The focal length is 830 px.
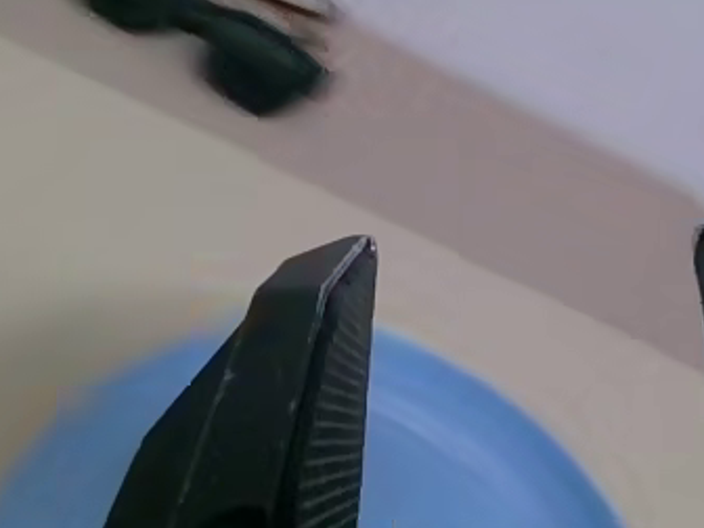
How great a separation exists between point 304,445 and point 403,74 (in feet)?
1.737

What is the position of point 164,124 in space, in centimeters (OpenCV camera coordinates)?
(-8.9, -6.8, 40.9)

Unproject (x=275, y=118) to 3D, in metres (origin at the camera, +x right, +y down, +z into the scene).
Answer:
(-0.041, -0.080, 0.455)

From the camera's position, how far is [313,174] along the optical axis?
0.428 meters

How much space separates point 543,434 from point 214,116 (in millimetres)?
243

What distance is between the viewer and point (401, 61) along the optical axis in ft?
1.918

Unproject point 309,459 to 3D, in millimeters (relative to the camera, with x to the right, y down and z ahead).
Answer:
(-3, 15, 67)

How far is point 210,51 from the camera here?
448 millimetres

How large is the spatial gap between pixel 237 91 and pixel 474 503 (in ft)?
0.844

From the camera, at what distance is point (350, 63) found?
1.802ft

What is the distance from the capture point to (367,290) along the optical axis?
0.321 feet

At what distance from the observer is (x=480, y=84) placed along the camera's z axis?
0.596m

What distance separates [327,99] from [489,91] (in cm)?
15.5

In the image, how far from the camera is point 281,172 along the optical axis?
1.371 ft

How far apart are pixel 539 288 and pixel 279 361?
0.374 meters

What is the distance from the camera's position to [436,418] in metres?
0.282

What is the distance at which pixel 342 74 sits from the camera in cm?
53.2
